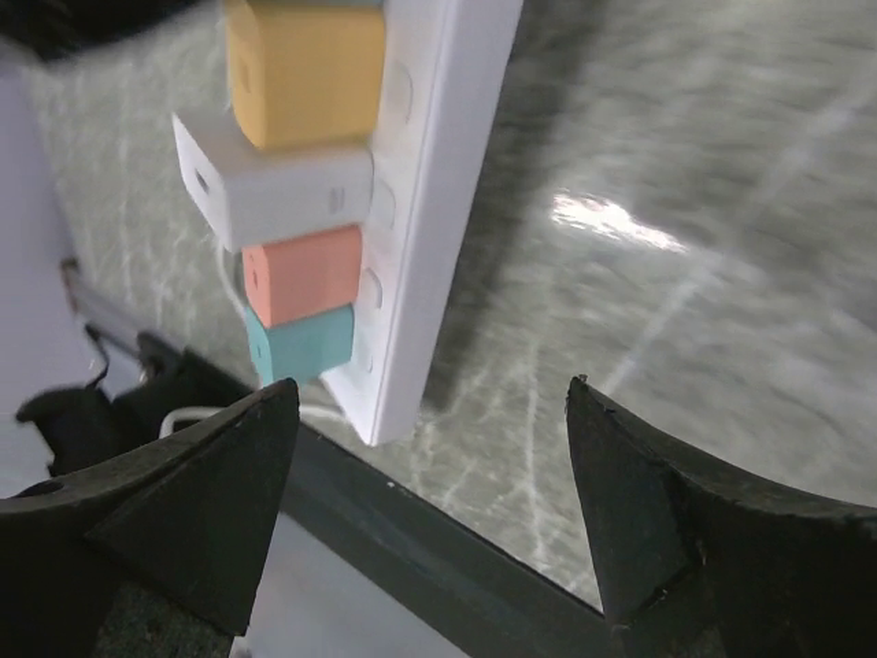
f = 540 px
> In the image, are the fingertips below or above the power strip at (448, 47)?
The fingertips appear below the power strip at (448, 47) in the image.
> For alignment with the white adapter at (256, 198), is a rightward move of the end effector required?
no
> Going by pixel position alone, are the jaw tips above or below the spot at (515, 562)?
The jaw tips appear above the spot at (515, 562) in the frame.
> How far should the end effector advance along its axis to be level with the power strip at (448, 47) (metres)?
Around 0.075 m to go.
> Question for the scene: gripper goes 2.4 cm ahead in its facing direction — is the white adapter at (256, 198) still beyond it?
yes
